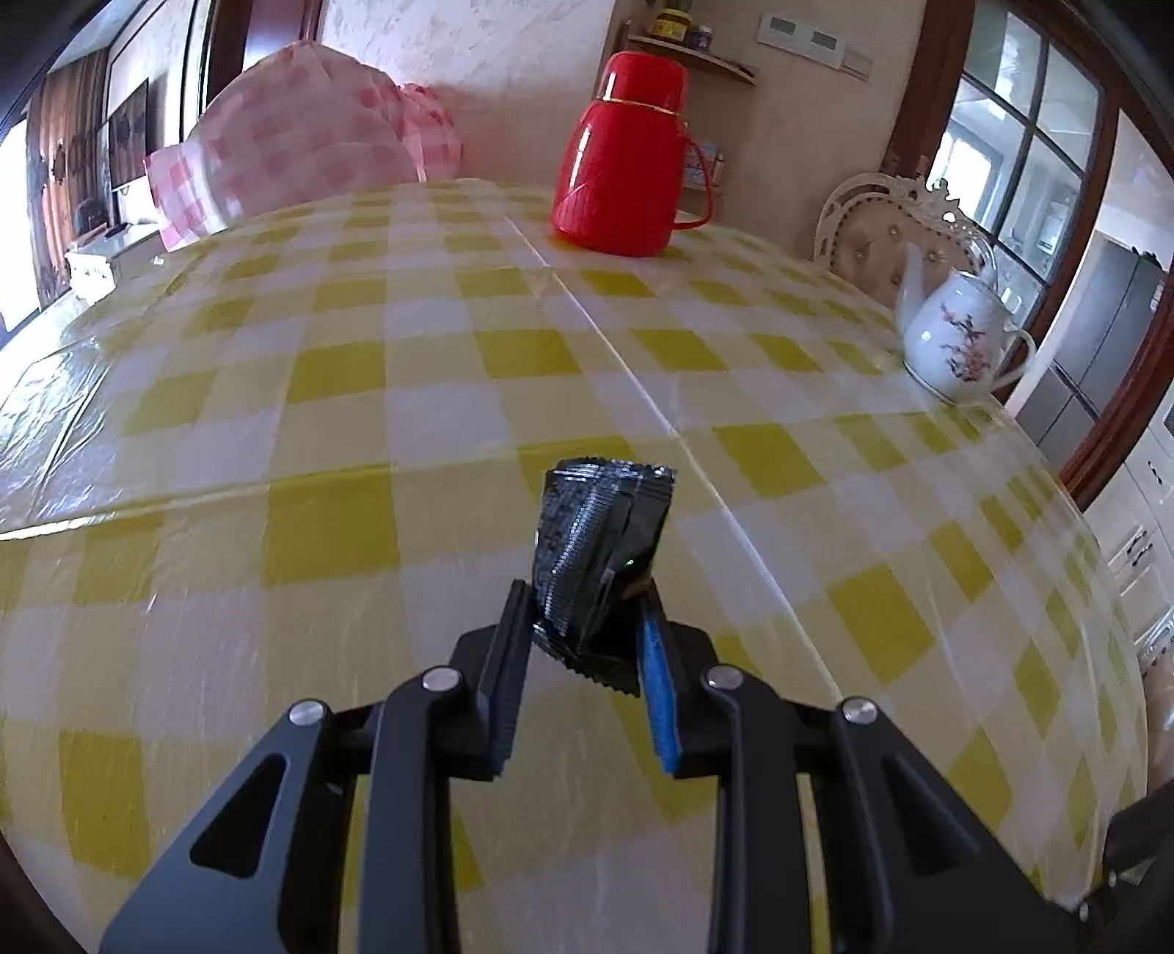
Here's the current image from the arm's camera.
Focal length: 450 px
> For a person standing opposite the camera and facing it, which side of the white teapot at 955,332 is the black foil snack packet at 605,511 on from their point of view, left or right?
right
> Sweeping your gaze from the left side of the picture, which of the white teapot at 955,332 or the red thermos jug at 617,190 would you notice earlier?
the red thermos jug
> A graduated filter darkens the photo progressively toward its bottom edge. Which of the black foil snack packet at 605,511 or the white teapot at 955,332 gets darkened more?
the black foil snack packet
